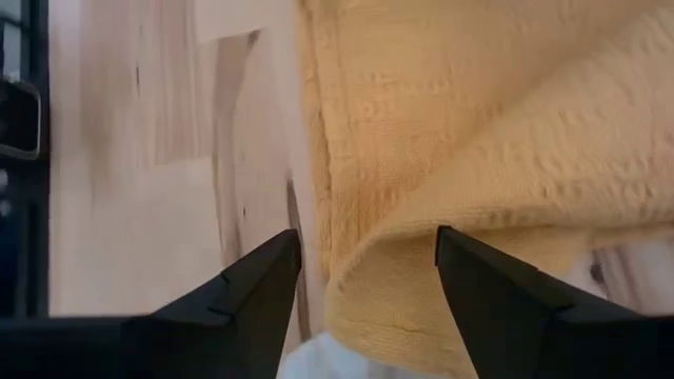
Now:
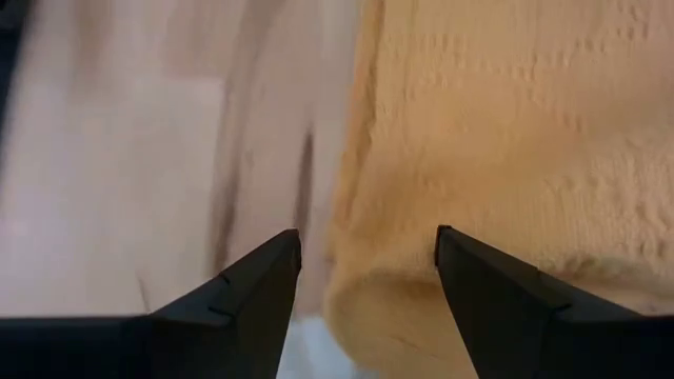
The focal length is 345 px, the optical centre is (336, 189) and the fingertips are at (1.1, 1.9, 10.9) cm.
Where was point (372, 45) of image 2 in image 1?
[315, 98]
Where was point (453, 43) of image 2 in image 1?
[379, 76]
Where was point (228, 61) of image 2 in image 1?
[210, 142]
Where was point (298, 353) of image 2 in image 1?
[322, 365]
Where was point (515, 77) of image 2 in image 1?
[437, 88]
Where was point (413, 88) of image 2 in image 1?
[355, 121]
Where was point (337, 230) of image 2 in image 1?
[326, 253]
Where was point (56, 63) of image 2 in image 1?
[77, 175]
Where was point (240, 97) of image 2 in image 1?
[226, 165]
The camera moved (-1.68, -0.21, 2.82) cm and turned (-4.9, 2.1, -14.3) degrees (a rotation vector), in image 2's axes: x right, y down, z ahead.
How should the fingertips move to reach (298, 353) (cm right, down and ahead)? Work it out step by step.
In image 1: (322, 365)
Lens distortion: small
Corrected for the turn = (322, 365) rotated by (4.9, -2.1, 14.3) degrees = (272, 320)
Disparity in y = 320 - 353 = -33 px
Pixels from centre = 320 - 189 = 131 px
Depth = (focal length × move down - pixels from centre × move ahead) / disparity = (345 × (-0.21) - 131 × 2.82) / (-33) = (-72.45 - 369.42) / (-33) = -441.87 / (-33) = 13.4 cm
Right of the camera = (x - centre x) × depth / focal length = (298 - 336) × 13.4 / 345 = -1.5 cm
Down from the camera = (y - centre y) × depth / focal length = (353 - 189) × 13.4 / 345 = 6.4 cm
Offset = (right, down, depth) - fingertips = (-1.5, 6.4, 13.4) - (1.1, 1.9, 10.9) = (-2.6, 4.5, 2.5) cm
Is that point where the fingertips would close? no
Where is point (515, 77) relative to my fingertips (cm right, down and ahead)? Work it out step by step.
In image 1: (437, 88)
Lens distortion: small
Corrected for the turn = (437, 88) rotated by (4.9, -2.1, 14.3) degrees = (452, 84)
Disparity in x = 452 - 515 = -63 px
Pixels from centre = 452 - 336 = 116 px
Depth = (focal length × move right - pixels from centre × move ahead) / disparity = (345 × (-1.68) - 116 × 2.82) / (-63) = (-579.6 - 327.12) / (-63) = -906.72 / (-63) = 14.4 cm
Right of the camera = (x - centre x) × depth / focal length = (515 - 336) × 14.4 / 345 = 7.5 cm
Down from the camera = (y - centre y) × depth / focal length = (77 - 189) × 14.4 / 345 = -4.7 cm
Offset = (right, down, depth) - fingertips = (7.5, -4.7, 14.4) - (1.1, 1.9, 10.9) = (6.4, -6.6, 3.5) cm
Is that point where the fingertips would close? no
